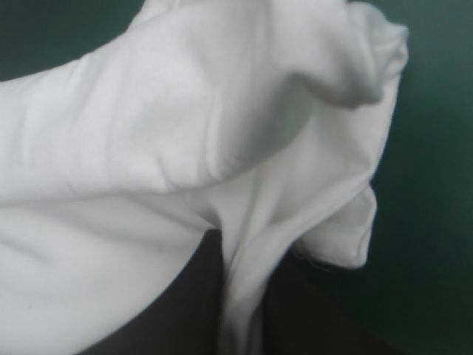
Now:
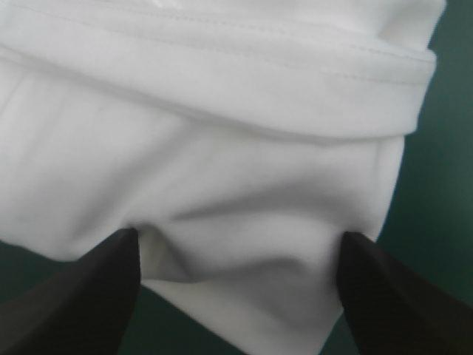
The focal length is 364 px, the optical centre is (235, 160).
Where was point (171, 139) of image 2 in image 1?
out of view
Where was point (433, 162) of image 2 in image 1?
out of view
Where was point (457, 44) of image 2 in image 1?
out of view
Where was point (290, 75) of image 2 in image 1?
out of view
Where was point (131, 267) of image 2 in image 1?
on the gripper
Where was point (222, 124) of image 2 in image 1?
out of view
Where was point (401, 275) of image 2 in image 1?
on the gripper
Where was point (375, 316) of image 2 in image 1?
on the gripper
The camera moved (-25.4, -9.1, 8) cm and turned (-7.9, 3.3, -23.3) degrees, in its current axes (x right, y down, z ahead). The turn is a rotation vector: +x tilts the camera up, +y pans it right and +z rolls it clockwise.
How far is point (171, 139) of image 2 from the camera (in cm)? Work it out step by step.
Match in image 1: out of view, so can't triangulate
Depth ≈ 12.3 cm
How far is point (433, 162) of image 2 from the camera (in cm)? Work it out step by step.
Match in image 1: out of view, so can't triangulate
Depth ≈ 13.2 cm
